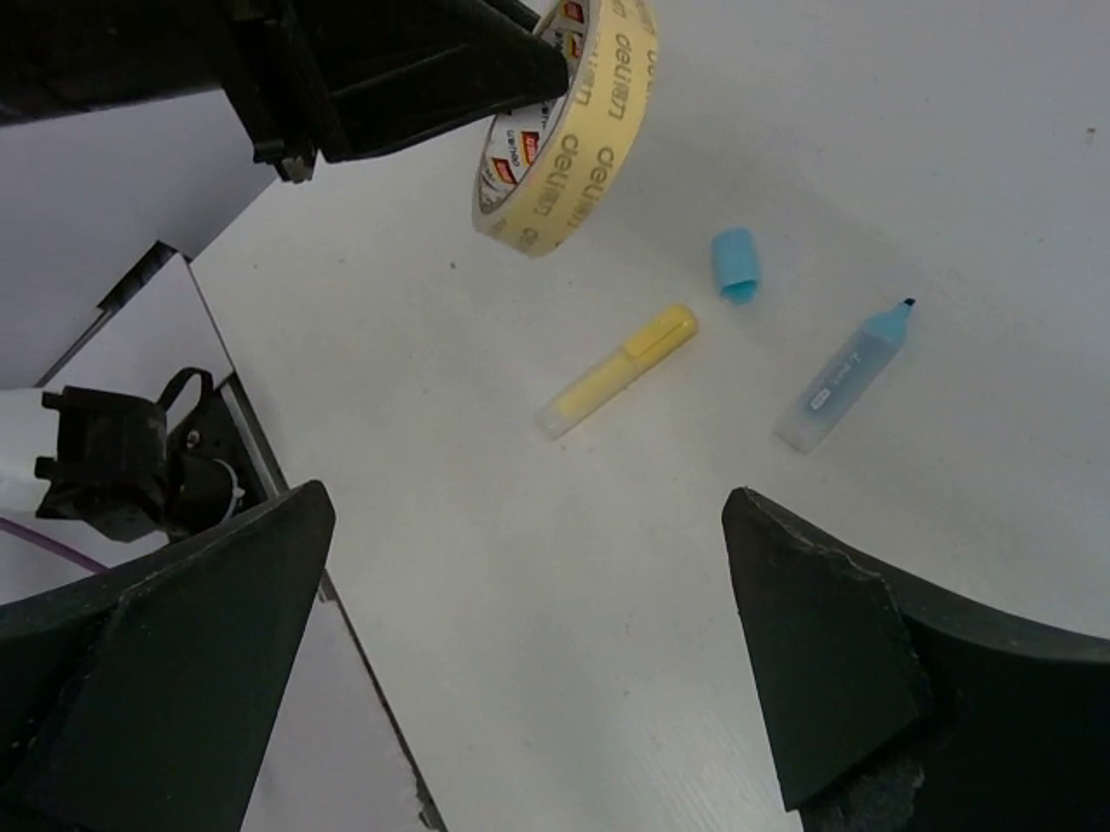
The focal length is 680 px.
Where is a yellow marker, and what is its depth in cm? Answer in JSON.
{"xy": [677, 325], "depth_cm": 41.7}
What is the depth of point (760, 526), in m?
0.13
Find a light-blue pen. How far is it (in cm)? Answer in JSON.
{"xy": [876, 342], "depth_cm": 36.8}
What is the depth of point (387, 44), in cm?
21.0
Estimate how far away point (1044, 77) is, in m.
0.39
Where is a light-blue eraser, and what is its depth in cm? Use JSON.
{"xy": [737, 276], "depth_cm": 40.8}
